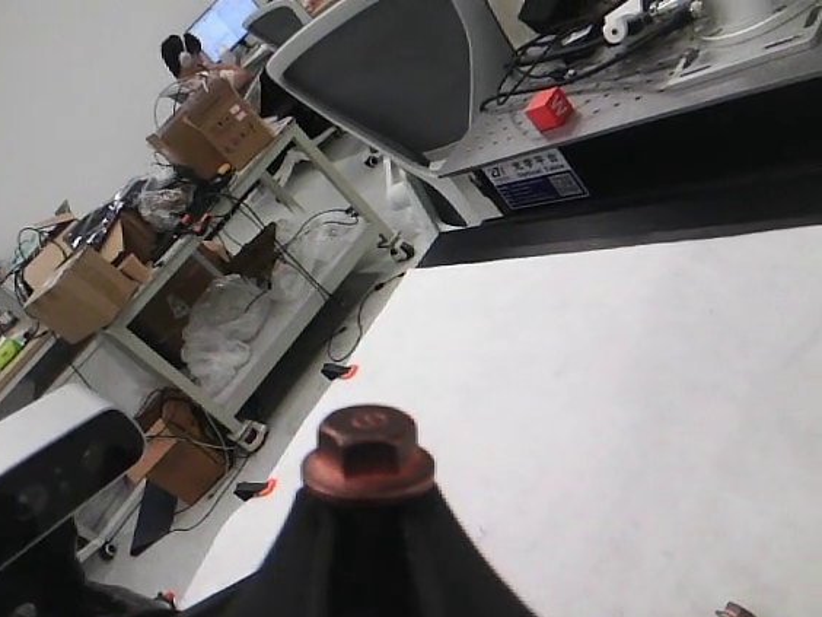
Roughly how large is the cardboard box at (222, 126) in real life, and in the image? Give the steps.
Physical size ≈ 26.5 cm
Opposite edges: (186, 163), (246, 103)
Size in the image = √((246 - 186)² + (163 - 103)²) = 85 px
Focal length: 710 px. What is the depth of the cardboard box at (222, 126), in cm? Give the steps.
Depth = focal length · physical size / size in the image = 710 · 26.5 / 85 = 221.4 cm
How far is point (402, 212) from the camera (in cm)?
158.3
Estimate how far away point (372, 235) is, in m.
2.529
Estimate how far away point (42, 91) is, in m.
3.237
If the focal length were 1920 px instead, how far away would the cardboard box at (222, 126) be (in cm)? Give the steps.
Depth = focal length · physical size / size in the image = 1920 · 26.5 / 85 = 598.6 cm
